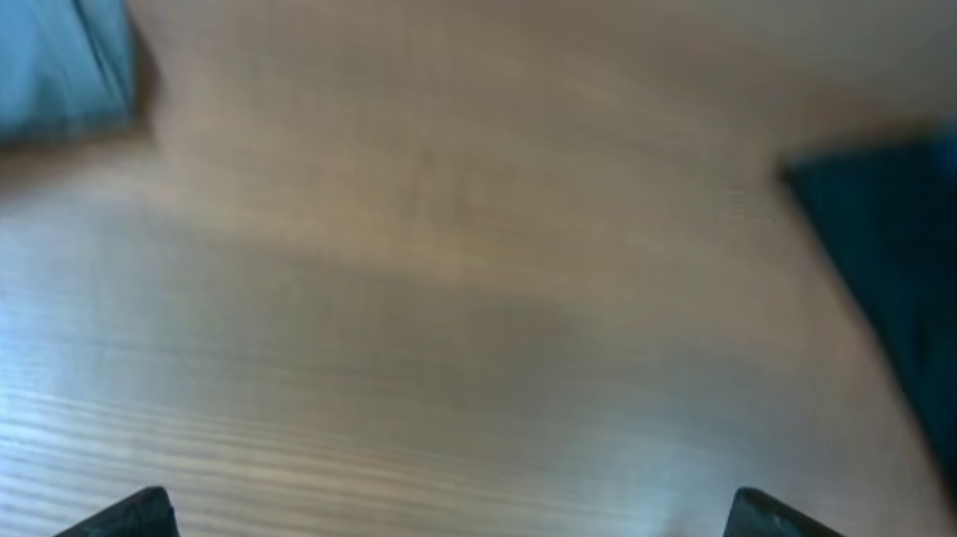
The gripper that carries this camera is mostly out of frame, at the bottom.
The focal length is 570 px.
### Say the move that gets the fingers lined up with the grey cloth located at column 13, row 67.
left 234 millimeters; up 60 millimeters

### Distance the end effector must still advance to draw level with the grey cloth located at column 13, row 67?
roughly 253 millimeters

